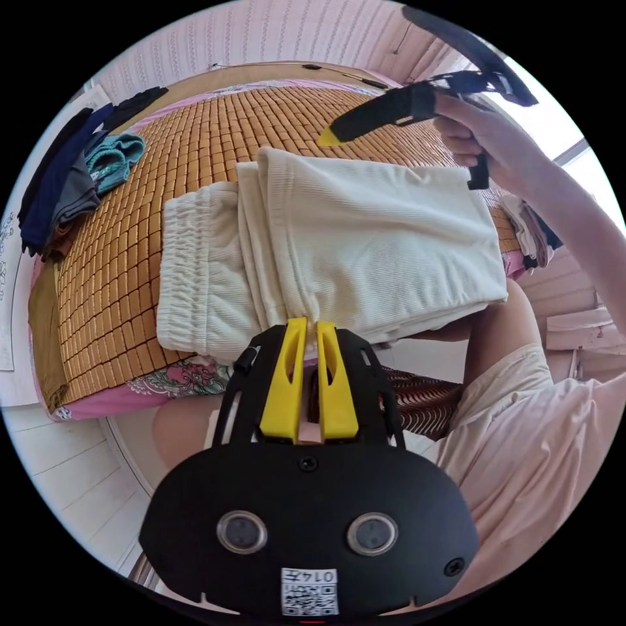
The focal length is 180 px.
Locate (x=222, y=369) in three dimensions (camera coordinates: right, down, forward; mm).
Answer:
(-131, 69, 232)

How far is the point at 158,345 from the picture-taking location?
0.203m

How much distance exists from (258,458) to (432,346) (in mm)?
1215

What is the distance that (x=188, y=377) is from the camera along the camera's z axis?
22.1 centimetres

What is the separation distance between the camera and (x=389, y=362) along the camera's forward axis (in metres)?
0.910

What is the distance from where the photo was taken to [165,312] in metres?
0.157

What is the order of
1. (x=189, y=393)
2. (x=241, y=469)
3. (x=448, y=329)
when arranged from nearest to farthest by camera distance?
(x=241, y=469) < (x=189, y=393) < (x=448, y=329)

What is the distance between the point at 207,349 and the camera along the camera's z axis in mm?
175

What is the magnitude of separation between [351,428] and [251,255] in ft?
0.614

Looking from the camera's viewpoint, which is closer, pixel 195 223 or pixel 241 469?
pixel 241 469

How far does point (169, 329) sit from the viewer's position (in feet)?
0.515

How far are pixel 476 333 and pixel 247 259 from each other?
1.761 feet

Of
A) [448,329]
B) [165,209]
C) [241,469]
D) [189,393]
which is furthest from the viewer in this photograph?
[448,329]

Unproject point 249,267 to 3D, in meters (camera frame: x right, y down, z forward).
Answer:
(-0.071, -0.056, 0.186)

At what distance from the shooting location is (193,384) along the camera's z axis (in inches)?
8.96

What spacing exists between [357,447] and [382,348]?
931mm

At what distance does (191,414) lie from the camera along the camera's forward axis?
8.55 inches

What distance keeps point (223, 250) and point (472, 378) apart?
0.522 metres

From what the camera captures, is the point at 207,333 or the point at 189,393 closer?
the point at 207,333

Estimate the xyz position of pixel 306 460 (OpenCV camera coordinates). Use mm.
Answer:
(-3, 44, 48)

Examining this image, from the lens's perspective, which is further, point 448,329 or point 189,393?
point 448,329

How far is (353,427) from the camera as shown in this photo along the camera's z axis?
2.40 inches

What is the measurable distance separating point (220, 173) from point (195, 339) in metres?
0.313
